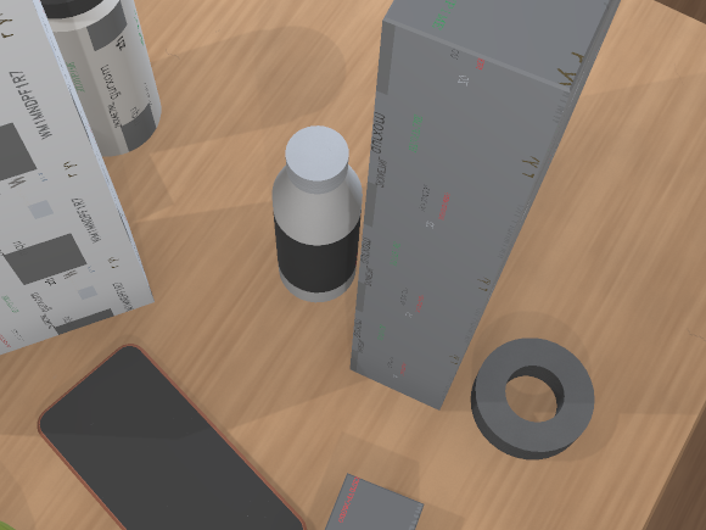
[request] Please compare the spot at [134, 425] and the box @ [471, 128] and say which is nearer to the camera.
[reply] The box @ [471, 128] is nearer the lens.
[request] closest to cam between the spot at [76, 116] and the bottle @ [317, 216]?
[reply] That would be the spot at [76, 116].
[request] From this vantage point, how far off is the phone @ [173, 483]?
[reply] I'd estimate 52.5 cm.
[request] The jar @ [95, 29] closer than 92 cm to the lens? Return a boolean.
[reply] True
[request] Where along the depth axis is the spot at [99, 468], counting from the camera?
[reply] That's 52.7 cm.
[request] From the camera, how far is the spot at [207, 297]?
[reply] I'd estimate 57.8 cm.
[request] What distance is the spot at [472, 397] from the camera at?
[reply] I'd estimate 55.0 cm.
